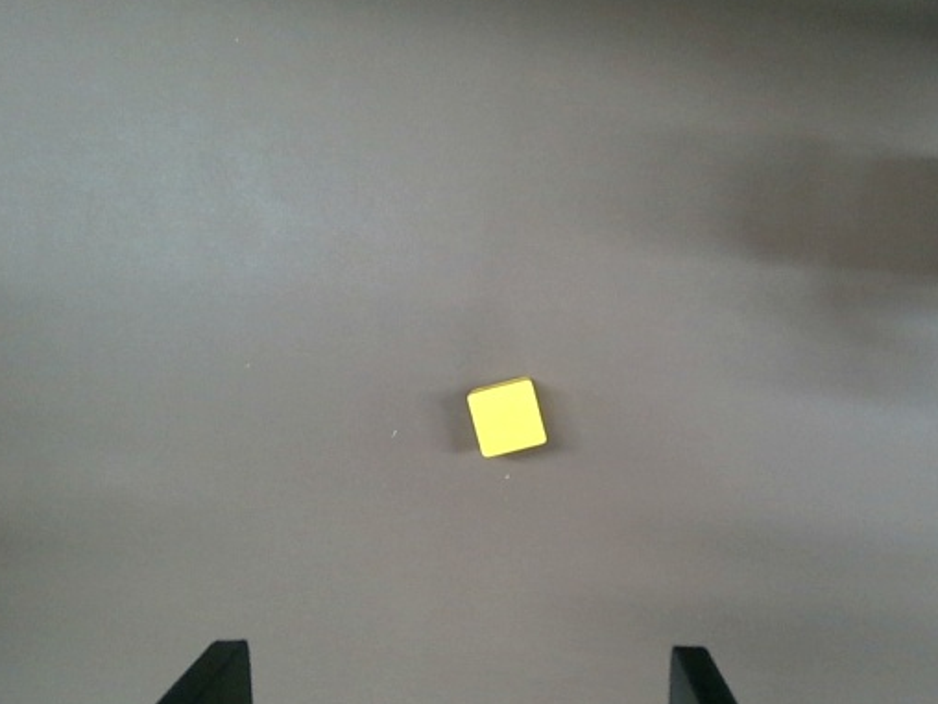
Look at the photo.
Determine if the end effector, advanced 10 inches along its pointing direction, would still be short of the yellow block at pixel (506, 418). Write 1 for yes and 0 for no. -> 1
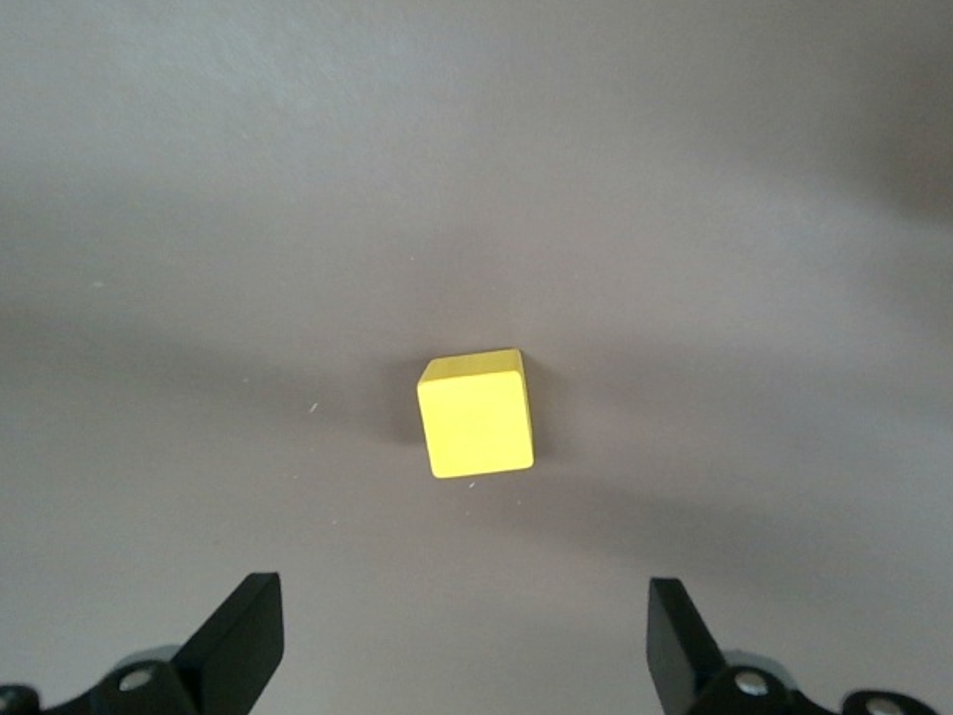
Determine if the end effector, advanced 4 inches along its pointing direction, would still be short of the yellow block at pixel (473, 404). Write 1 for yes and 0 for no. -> 1
